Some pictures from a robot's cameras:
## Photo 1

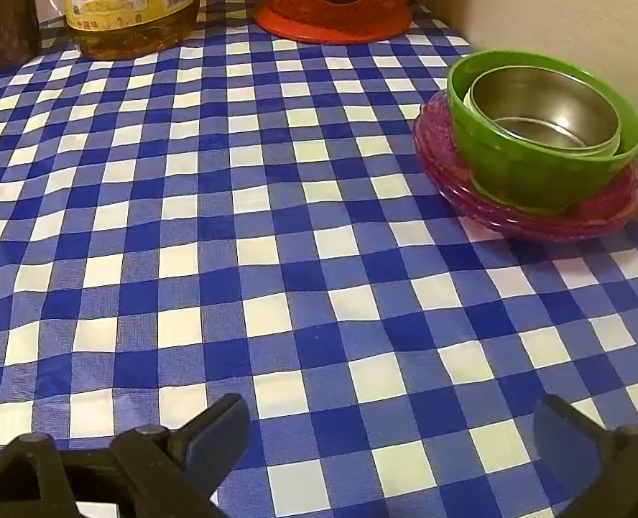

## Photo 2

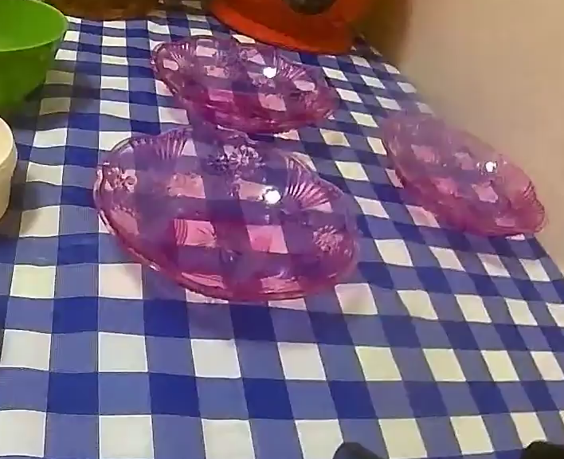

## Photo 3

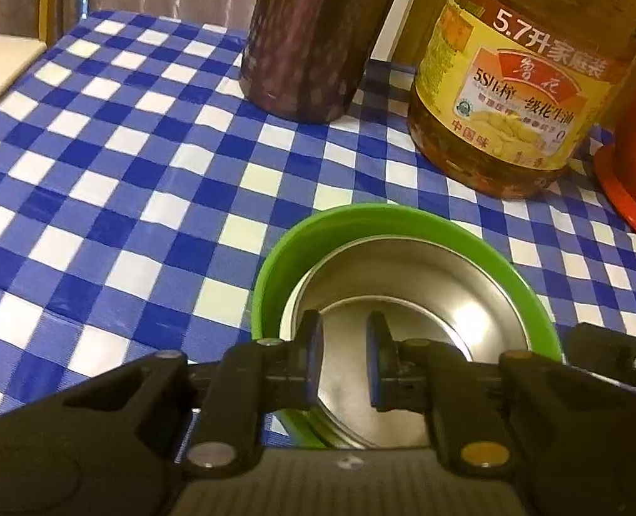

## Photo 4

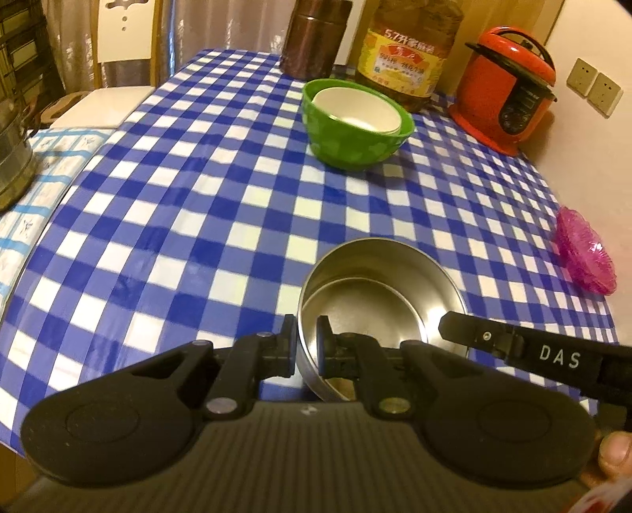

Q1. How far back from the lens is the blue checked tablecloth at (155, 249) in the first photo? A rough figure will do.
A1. 37 cm.

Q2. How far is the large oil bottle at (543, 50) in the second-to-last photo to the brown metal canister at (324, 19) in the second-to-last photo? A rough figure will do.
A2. 17 cm.

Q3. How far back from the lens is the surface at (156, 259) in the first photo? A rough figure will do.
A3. 37 cm.

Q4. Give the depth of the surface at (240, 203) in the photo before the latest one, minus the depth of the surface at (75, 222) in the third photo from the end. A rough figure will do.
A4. -8 cm.

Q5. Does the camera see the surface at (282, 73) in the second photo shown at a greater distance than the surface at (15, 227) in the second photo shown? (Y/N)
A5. Y.

